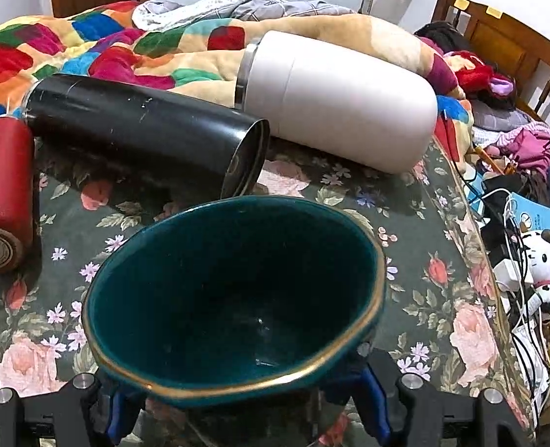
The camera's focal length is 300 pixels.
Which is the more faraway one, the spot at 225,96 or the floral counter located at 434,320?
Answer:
spot at 225,96
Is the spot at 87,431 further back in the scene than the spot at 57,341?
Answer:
no
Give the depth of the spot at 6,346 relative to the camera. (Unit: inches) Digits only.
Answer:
4.3
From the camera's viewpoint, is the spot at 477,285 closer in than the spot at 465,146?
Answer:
yes
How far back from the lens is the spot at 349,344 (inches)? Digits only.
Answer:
2.0
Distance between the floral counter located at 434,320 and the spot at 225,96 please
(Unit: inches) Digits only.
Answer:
15.7
